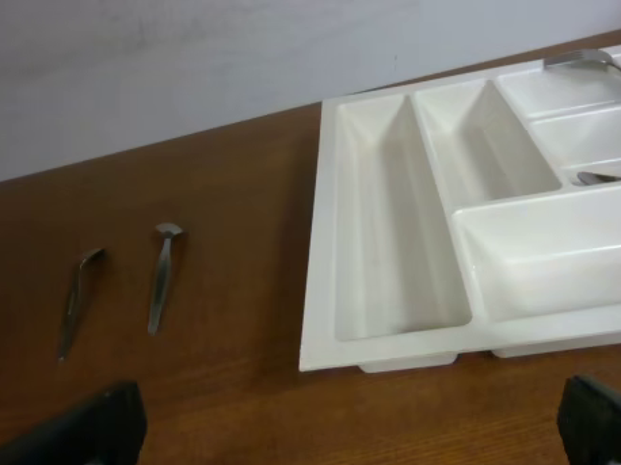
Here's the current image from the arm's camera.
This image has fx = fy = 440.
- Find: distance between gripper tips and the metal spoon @ x=168, y=229.
- 36.3 centimetres away.
